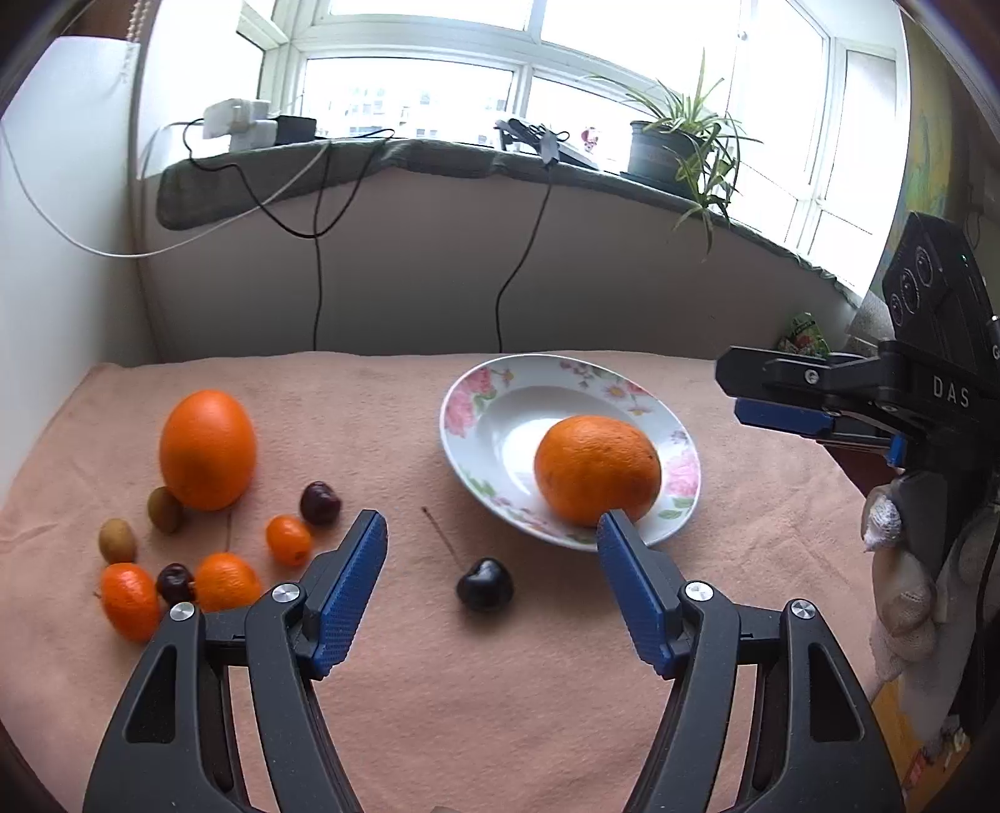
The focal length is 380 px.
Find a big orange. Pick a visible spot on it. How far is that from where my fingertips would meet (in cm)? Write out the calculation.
Where the fingertips would meet: at (492, 516), depth: about 13.1 cm
Big orange: at (595, 464), depth: about 18.2 cm
Forward = object depth - fingertip depth = 18.2 - 13.1 = 5.1 cm
Right of the fingertips: about 5.0 cm
Down from the fingertips: about -1.1 cm
Distance = sqrt(forward^2 + right^2 + down^2) = sqrt(5.1^2 + 5.0^2 + (-1.1)^2) = 7.2 cm
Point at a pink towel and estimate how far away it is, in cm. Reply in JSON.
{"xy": [525, 710], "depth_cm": 13.3}
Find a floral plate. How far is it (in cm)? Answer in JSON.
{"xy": [498, 410], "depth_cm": 27.7}
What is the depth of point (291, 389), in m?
0.276
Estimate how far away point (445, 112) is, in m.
0.907
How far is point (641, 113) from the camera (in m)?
0.971
